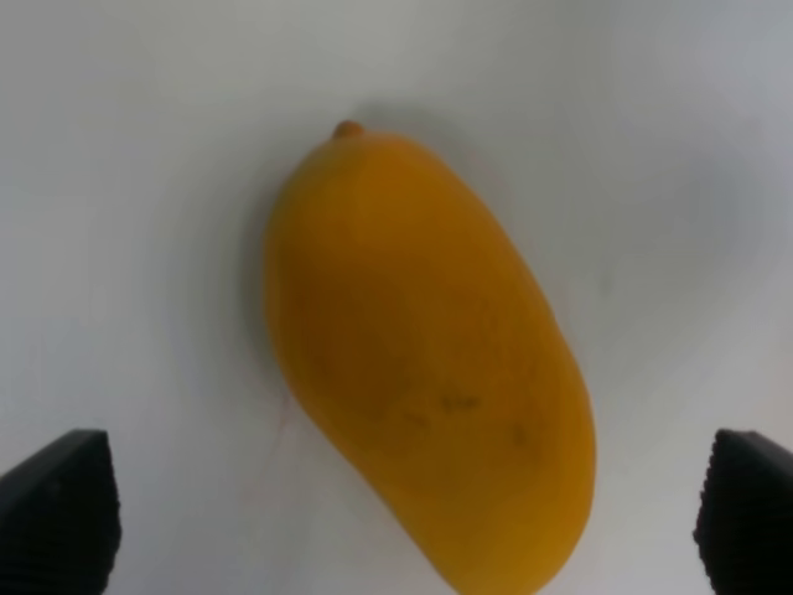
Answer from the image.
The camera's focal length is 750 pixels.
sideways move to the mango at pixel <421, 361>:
Right 0.4 centimetres.
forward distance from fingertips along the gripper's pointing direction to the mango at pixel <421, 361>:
4.6 centimetres.
